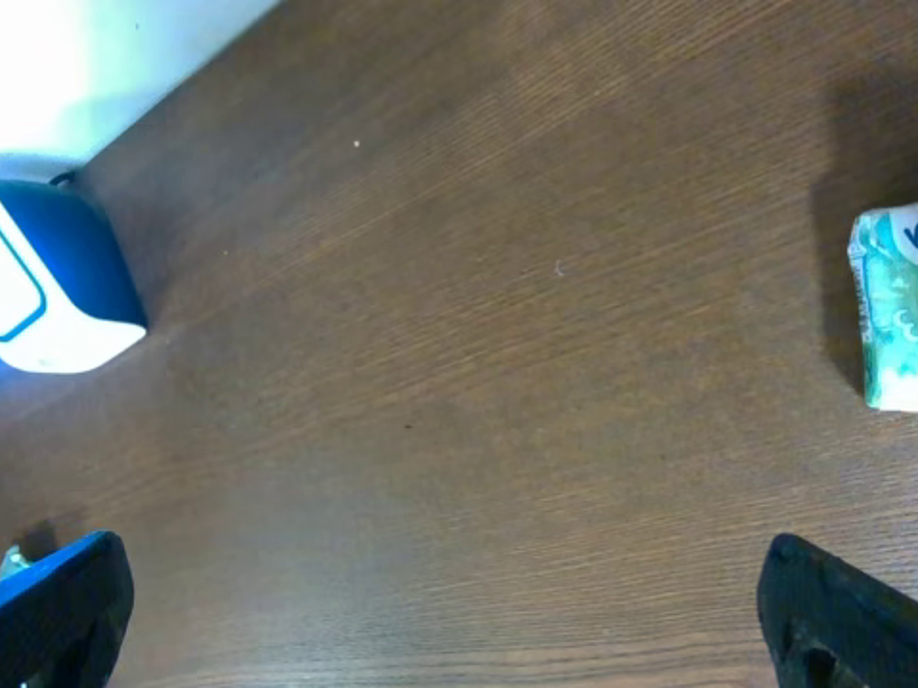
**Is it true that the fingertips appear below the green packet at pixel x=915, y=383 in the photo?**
Yes.

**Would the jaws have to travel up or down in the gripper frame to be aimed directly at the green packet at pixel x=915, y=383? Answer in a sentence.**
For pointing at the green packet at pixel x=915, y=383, the required vertical shift in the gripper's frame is down.

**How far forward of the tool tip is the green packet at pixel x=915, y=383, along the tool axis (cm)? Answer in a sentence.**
In the gripper's forward direction, the gap from the tips to the green packet at pixel x=915, y=383 measures 12.4 centimetres.

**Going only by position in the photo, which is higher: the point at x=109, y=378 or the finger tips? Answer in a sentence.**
In the photo, the point at x=109, y=378 appears higher than the finger tips.

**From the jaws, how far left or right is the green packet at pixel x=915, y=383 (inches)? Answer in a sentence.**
Compared with the fingertips, the green packet at pixel x=915, y=383 sits off to the side by 6.7 inches right.

